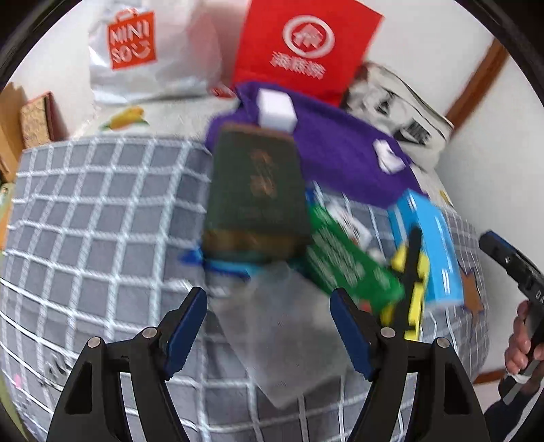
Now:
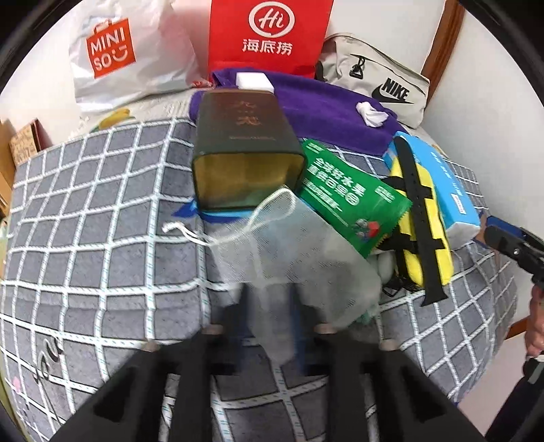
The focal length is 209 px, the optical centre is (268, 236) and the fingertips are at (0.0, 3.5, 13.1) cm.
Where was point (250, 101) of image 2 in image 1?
[268, 149]
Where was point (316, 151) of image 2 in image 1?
[322, 220]
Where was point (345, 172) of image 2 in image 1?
[348, 247]
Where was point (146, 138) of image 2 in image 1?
[157, 160]
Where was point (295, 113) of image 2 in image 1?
[312, 160]
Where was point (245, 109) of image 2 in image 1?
[261, 163]
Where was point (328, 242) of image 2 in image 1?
[317, 315]
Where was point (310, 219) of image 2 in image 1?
[305, 296]
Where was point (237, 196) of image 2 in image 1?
[241, 253]
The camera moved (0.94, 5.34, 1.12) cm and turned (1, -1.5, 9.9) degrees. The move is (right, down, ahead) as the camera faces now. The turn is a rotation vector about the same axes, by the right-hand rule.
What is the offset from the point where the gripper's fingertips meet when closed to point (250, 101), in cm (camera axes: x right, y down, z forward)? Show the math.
In image 1: (268, 149)
Lens distortion: too large to triangulate
Estimated depth ≈ 16.3 cm
Right of the camera ≈ -1.6 cm
Down from the camera ≈ -12.4 cm
From the fingertips = (right, down, depth) − fingertips = (-1.6, -12.4, 16.3) − (0.0, 3.5, 13.1) = (-1.6, -15.9, 3.2) cm
If I closed now, would that point be between the fingertips? no
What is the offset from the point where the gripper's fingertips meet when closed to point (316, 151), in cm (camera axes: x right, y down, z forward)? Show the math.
In image 1: (322, 220)
Lens distortion: too large to triangulate
Estimated depth ≈ 18.1 cm
Right of the camera ≈ 4.5 cm
Down from the camera ≈ -7.9 cm
From the fingertips = (right, down, depth) − fingertips = (4.5, -7.9, 18.1) − (0.0, 3.5, 13.1) = (4.5, -11.4, 5.0) cm
If I closed now, would that point be between the fingertips? no
